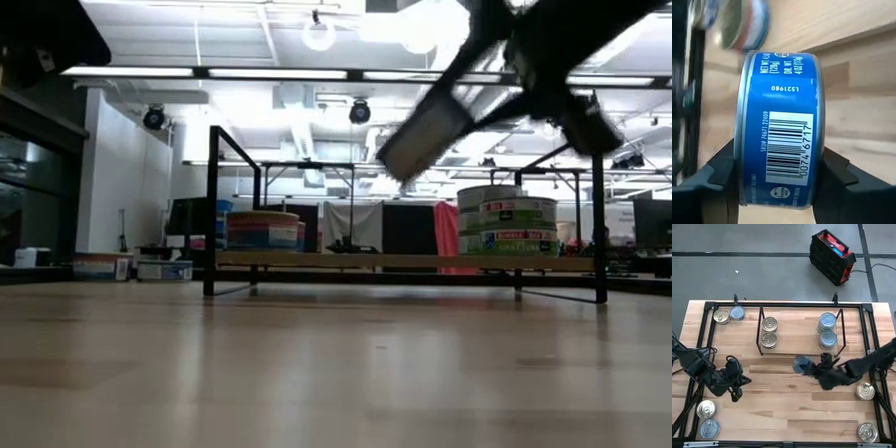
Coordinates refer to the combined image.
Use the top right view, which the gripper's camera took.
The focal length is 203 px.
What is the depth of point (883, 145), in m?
0.20
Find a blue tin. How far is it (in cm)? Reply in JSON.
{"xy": [779, 127], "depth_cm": 7.7}
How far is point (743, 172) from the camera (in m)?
0.08
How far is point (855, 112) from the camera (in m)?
0.22
